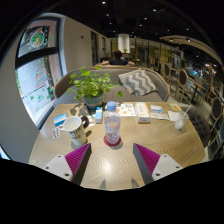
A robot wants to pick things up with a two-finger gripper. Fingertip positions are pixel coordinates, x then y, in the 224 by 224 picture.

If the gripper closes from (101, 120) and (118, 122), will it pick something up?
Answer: No

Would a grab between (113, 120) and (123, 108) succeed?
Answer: No

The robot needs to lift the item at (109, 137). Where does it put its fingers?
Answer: [[103, 112], [119, 110]]

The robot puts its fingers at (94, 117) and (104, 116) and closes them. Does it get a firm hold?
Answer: Yes

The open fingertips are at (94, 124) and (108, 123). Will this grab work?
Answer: No

